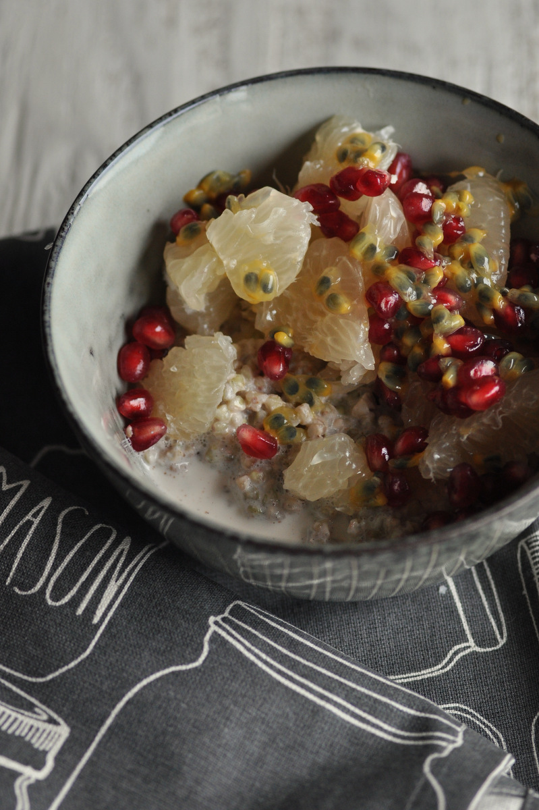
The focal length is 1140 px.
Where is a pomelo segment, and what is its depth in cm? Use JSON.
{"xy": [318, 313], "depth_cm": 30.1}
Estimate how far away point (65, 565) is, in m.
0.285
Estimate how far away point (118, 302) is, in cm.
31.2
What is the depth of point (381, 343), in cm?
30.2
